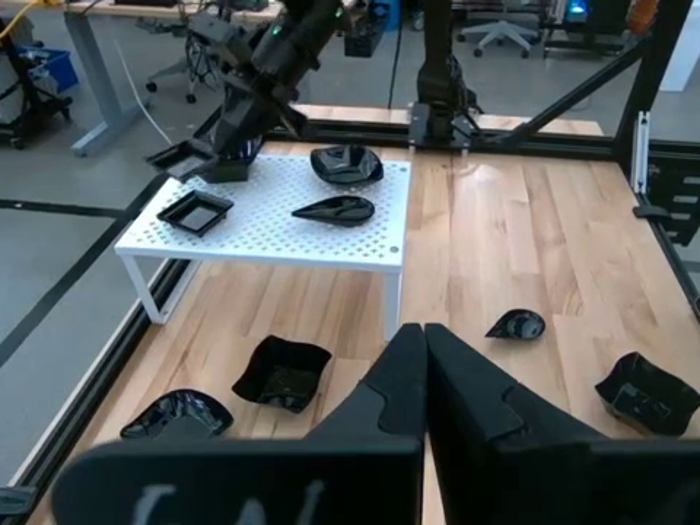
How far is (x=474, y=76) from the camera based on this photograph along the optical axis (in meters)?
3.309

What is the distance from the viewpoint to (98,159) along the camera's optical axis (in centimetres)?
263.4

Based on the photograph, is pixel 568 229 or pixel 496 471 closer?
pixel 496 471

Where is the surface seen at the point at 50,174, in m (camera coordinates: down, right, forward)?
(-0.457, -1.543, 2.540)

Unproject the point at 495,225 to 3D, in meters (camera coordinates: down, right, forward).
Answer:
(-0.061, 0.238, 0.759)

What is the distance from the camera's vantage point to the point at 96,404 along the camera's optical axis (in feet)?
1.759

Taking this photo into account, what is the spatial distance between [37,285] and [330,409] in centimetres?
182.6

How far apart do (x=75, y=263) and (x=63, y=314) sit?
0.297 m

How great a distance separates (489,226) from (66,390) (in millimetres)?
1430

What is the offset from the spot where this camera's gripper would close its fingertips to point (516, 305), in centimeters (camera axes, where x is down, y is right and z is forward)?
(3.8, 21.0, 51.8)

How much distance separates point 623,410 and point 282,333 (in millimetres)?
402

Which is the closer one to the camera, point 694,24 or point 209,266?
point 209,266

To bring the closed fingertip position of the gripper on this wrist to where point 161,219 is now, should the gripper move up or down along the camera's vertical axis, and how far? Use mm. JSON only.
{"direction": "up", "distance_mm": 68}

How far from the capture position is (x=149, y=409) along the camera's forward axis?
506 mm

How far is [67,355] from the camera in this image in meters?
1.635

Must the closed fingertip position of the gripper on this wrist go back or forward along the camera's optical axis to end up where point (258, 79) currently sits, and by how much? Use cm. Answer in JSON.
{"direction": "forward", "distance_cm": 37.1}

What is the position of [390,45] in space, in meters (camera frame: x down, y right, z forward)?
(-1.733, 0.327, 3.766)

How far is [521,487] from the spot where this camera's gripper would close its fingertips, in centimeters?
5.9

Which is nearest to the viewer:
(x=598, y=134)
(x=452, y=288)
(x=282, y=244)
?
(x=282, y=244)

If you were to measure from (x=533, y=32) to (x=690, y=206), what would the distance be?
331.6 centimetres

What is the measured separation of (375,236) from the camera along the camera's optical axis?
1.734 feet

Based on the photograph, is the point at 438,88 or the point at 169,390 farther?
the point at 438,88

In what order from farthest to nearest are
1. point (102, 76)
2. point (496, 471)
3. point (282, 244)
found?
point (102, 76)
point (282, 244)
point (496, 471)

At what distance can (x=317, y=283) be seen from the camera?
0.671m

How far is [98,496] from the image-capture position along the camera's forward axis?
0.035 metres

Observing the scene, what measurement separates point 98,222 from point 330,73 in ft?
6.232

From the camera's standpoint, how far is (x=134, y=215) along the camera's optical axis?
222.6 cm
